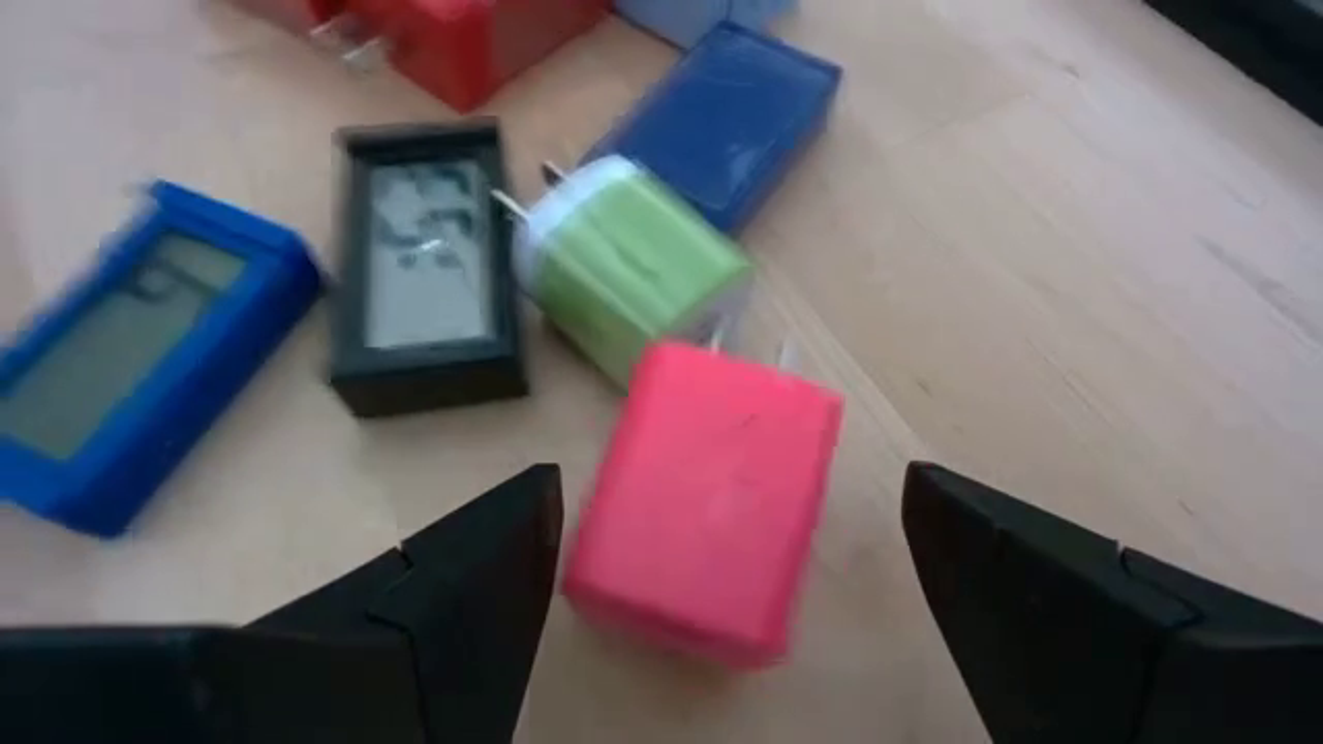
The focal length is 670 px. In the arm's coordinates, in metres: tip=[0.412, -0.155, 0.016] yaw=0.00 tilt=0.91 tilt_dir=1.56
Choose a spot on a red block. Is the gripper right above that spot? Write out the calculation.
Red block: at (705, 499)
Going straight down, the gripper lands at: (729, 489)
Offset right in the image ≈ -0.005 m
Offset up in the image ≈ -0.007 m
Image right, in the arm's axes = (cos(yaw), sin(yaw)) = (cos(0.00), sin(0.00)) = (1.000, 0.000)
Image up, in the arm's axes = (-sin(yaw), cos(yaw)) = (0.000, 1.000)
Move = offset right × image right + offset up × image up = -0.005 × (1.000, 0.000) + (-0.007) × (0.000, 1.000) = (-0.005, -0.007) m
Goal = tip + move = (0.412, -0.155) + (-0.005, -0.007) = (0.407, -0.162) m
Distance to move = √((-0.005)² + (-0.007)²) = 0.009 m
Lined up (within 0.02 m)? 0.009 < 0.02, so yes
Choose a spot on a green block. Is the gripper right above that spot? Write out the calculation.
Green block: at (633, 259)
Going straight down, the gripper lands at: (729, 489)
Offset right in the image ≈ -0.016 m
Offset up in the image ≈ 0.034 m
Image right, in the arm's axes = (cos(yaw), sin(yaw)) = (cos(0.00), sin(0.00)) = (1.000, 0.000)
Image up, in the arm's axes = (-sin(yaw), cos(yaw)) = (0.000, 1.000)
Move = offset right × image right + offset up × image up = -0.016 × (1.000, 0.000) + 0.034 × (0.000, 1.000) = (-0.016, 0.034) m
Goal = tip + move = (0.412, -0.155) + (-0.016, 0.034) = (0.396, -0.121) m
Distance to move = √((-0.016)² + 0.034²) = 0.038 m
Lined up (within 0.02 m)? 0.038 ≥ 0.02, so no
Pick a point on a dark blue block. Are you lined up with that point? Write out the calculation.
Dark blue block: at (734, 102)
Going straight down, the gripper lands at: (729, 489)
Offset right in the image ≈ 0.005 m
Offset up in the image ≈ 0.088 m
Image right, in the arm's axes = (cos(yaw), sin(yaw)) = (cos(0.00), sin(0.00)) = (1.000, 0.000)
Image up, in the arm's axes = (-sin(yaw), cos(yaw)) = (0.000, 1.000)
Move = offset right × image right + offset up × image up = 0.005 × (1.000, 0.000) + 0.088 × (0.000, 1.000) = (0.005, 0.088) m
Goal = tip + move = (0.412, -0.155) + (0.005, 0.088) = (0.417, -0.067) m
Distance to move = √(0.005² + 0.088²) = 0.088 m
Lined up (within 0.02 m)? 0.088 ≥ 0.02, so no
